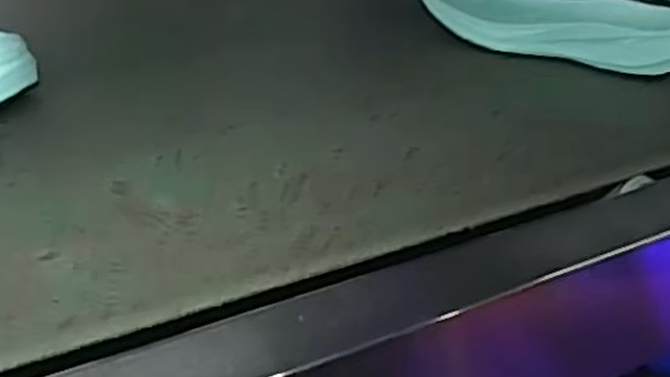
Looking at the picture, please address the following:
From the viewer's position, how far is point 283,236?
397 millimetres

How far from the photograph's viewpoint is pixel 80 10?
649 millimetres

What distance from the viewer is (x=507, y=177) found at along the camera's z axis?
0.461 metres

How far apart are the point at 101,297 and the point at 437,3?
402 mm

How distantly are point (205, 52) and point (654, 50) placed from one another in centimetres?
32.5

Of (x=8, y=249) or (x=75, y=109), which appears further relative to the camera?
(x=75, y=109)

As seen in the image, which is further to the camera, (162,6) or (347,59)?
(162,6)

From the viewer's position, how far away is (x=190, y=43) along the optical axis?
0.606 m

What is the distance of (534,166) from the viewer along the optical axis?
0.477 metres

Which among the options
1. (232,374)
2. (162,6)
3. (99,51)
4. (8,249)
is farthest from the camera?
(162,6)

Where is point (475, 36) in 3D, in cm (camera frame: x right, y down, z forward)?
(10.9, -11.7, 62.9)

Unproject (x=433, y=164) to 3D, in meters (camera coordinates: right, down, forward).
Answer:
(0.058, -0.014, 0.469)

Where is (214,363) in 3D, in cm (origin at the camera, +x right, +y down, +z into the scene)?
(-4.5, 6.6, 30.6)

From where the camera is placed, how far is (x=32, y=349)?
0.322 metres

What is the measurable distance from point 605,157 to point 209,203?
24.1 cm

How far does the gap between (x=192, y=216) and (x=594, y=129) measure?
10.51 inches

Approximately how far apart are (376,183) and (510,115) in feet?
0.455

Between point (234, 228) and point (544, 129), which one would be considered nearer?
point (234, 228)

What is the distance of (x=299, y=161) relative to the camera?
464mm

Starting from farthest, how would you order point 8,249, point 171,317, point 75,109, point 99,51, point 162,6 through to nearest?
point 162,6 > point 99,51 > point 75,109 > point 8,249 > point 171,317

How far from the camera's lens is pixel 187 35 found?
2.031ft

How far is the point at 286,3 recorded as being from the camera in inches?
27.40

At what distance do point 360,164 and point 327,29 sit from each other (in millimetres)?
215
